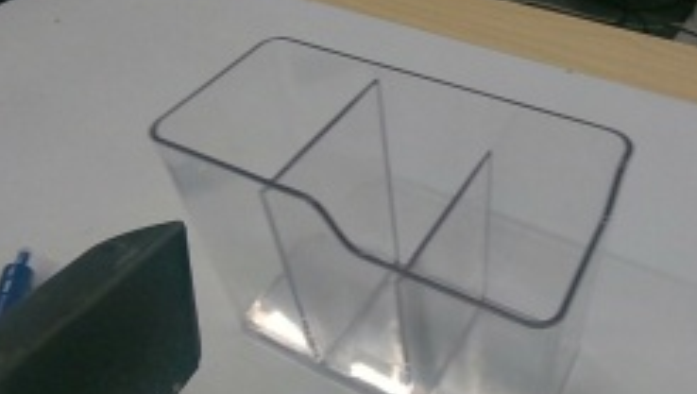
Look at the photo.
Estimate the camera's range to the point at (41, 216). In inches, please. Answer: Approximately 12.8 in
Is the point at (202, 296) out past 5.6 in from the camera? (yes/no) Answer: Yes
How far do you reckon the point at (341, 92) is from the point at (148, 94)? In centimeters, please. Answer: Approximately 21.3 cm
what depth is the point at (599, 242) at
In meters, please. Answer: Approximately 0.158 m
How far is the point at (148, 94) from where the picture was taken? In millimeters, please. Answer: Approximately 391 mm
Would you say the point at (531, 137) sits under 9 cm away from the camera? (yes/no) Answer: No
